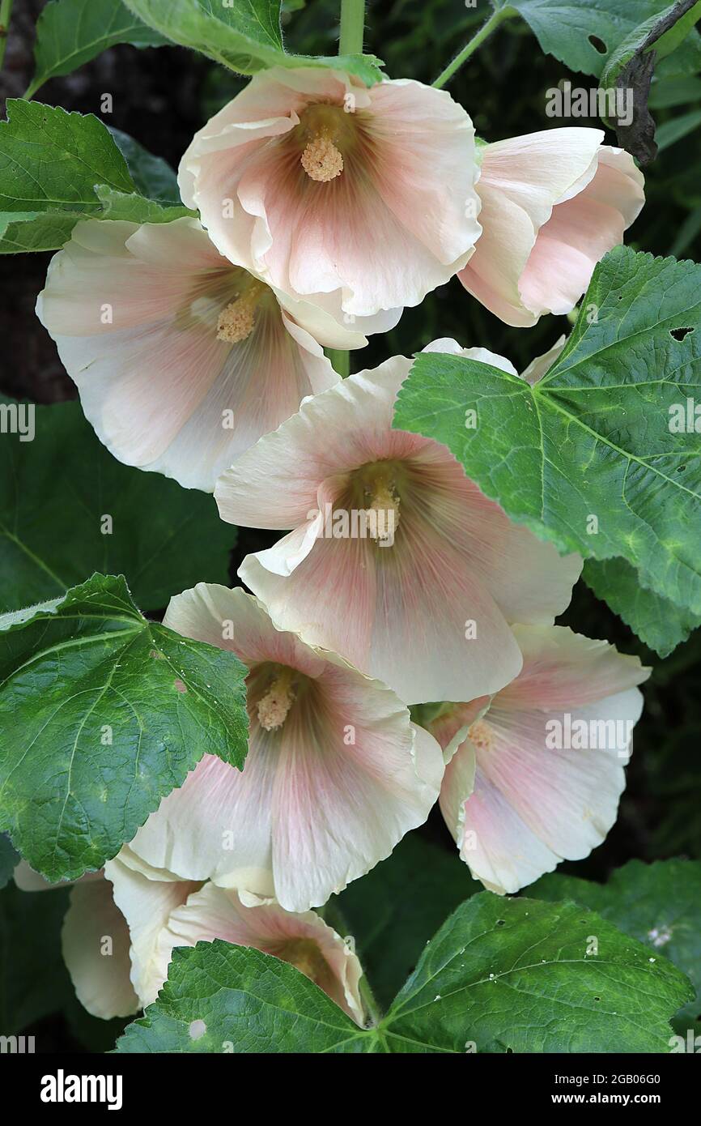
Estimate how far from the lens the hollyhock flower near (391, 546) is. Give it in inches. about 21.2 in
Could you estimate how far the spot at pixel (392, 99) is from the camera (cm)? about 47.5 cm
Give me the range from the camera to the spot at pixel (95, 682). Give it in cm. about 50.1 cm
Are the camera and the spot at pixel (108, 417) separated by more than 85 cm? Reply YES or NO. NO
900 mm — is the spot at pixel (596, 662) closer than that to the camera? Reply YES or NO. YES
